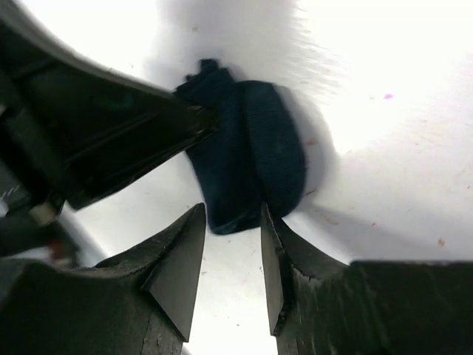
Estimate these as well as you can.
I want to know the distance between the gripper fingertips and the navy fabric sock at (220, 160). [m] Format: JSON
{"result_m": 0.033}
